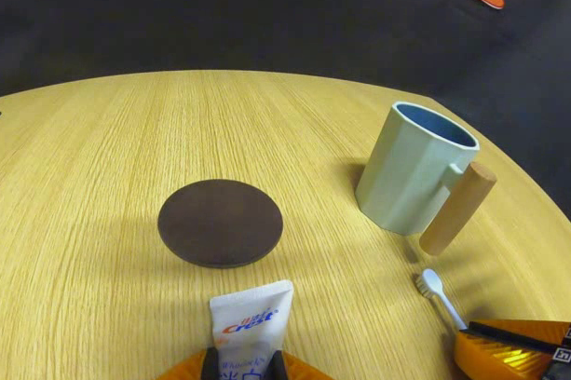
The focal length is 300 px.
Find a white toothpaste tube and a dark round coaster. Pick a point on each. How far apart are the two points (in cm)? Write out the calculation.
White toothpaste tube: at (249, 314), depth ≈ 15.7 cm
Dark round coaster: at (220, 221), depth ≈ 25.1 cm
Difference across the image ≈ 6.5 cm
Depth difference = 25.1 − 15.7 = 9.4 cm
Distance = √(difference across the image² + depth difference²) = √(6.5² + 9.4²) = 11.4 cm
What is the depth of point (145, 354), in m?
0.17
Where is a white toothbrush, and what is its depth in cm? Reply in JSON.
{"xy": [431, 281], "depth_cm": 20.8}
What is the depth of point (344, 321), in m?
0.19
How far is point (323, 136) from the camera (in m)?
0.39
